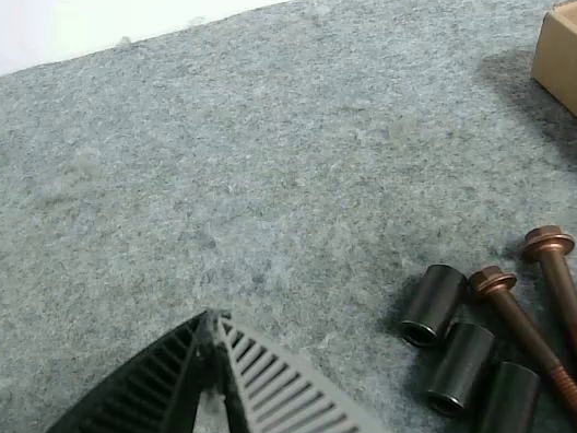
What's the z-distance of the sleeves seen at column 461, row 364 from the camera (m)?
0.19 m.
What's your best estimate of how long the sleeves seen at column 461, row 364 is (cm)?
4 cm.
